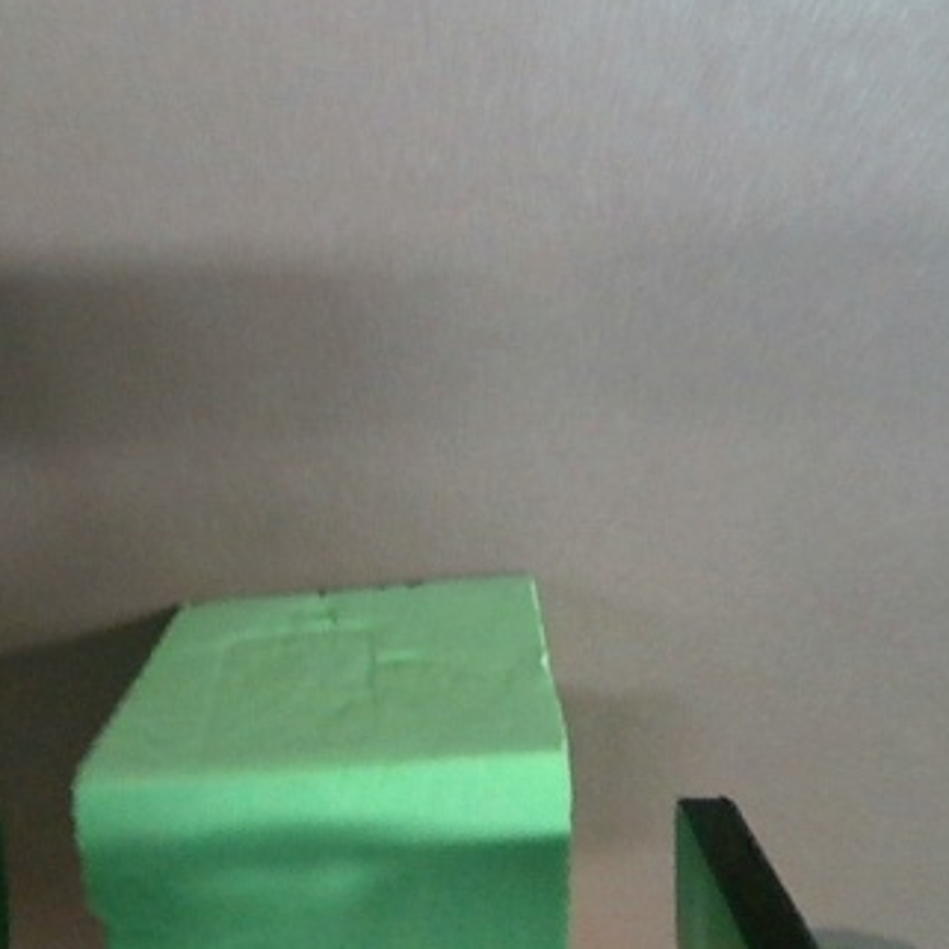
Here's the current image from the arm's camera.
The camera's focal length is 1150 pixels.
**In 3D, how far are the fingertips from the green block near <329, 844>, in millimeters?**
36

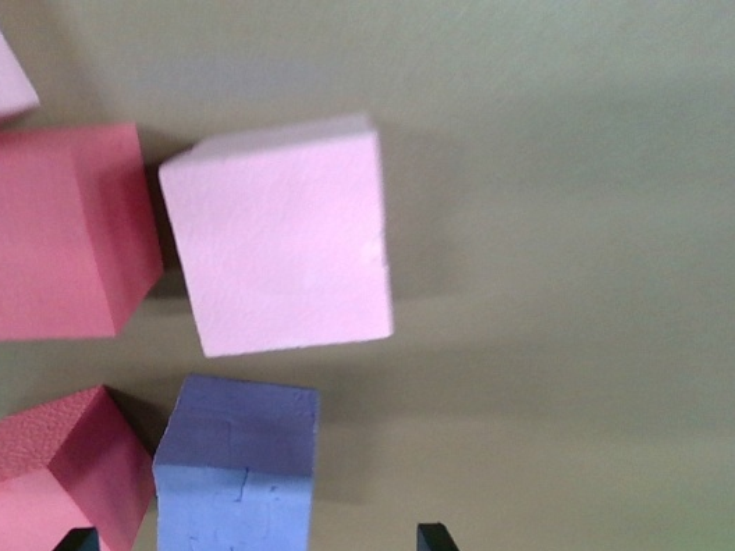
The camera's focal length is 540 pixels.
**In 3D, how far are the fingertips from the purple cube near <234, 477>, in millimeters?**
38

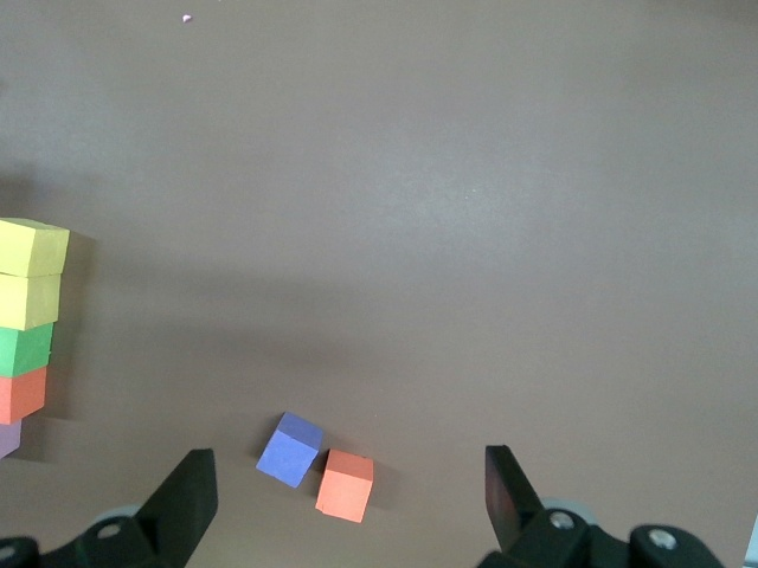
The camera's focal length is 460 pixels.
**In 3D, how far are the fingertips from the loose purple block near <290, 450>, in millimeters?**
443

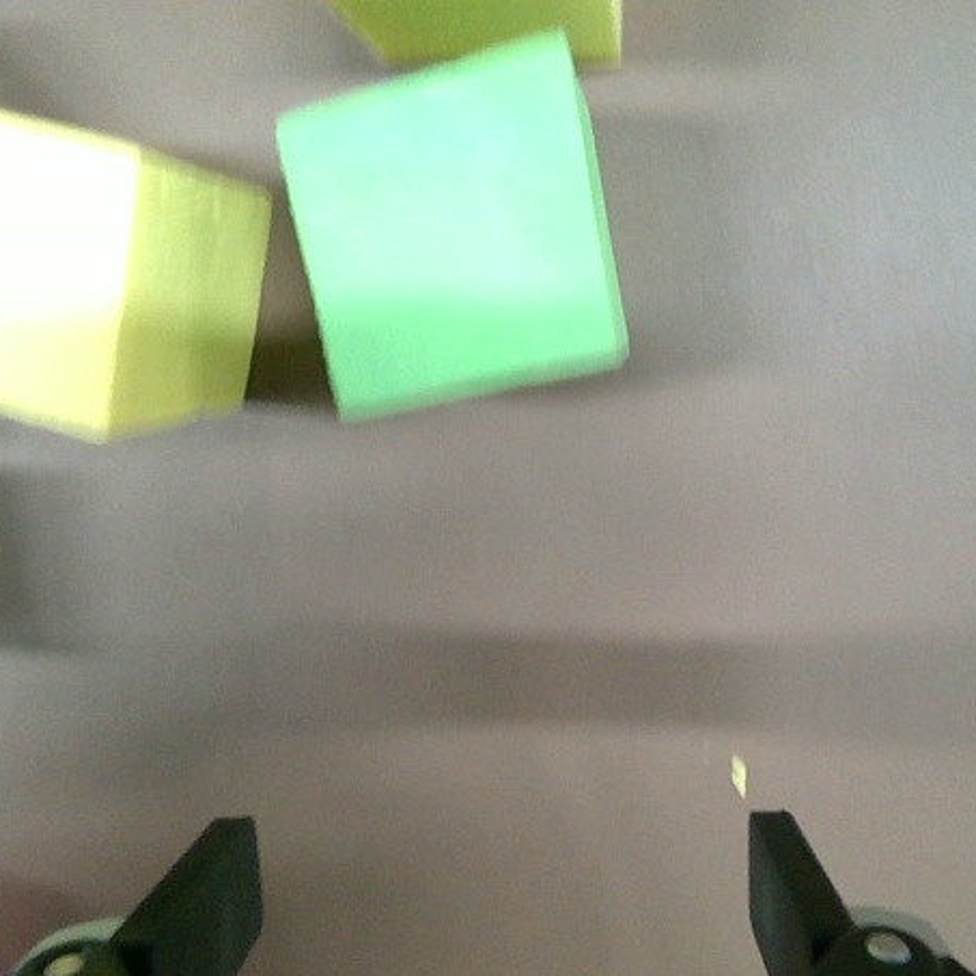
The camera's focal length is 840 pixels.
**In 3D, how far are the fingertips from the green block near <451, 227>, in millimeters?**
117

